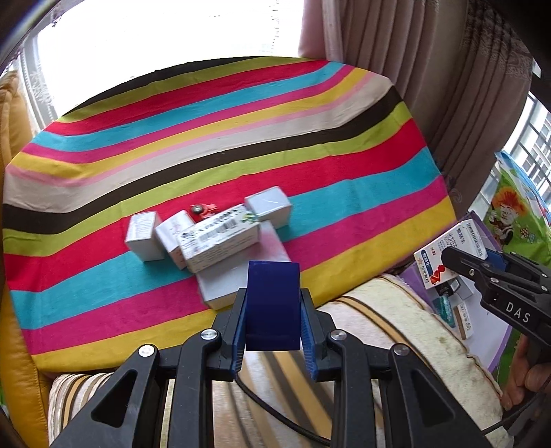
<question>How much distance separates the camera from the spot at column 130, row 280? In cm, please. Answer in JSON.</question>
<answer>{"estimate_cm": 21.2}</answer>
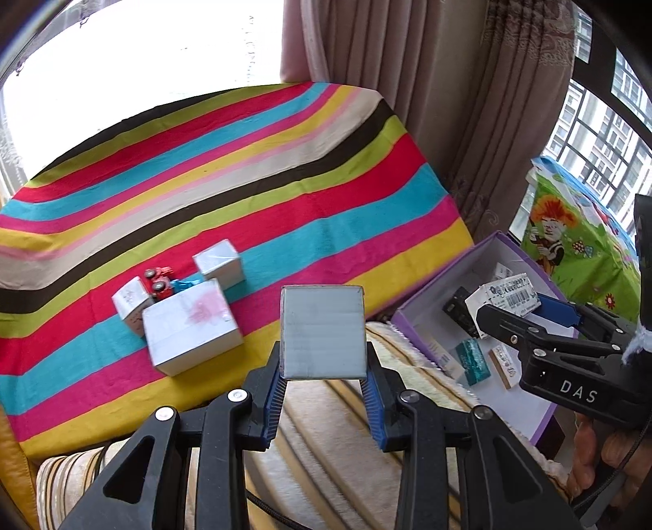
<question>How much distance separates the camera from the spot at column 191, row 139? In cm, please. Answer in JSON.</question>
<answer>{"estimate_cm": 45.4}</answer>
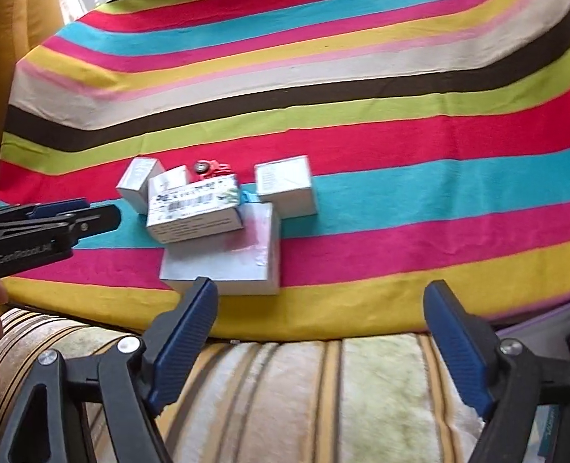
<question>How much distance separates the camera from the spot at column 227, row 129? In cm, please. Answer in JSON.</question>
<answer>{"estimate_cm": 35.4}</answer>
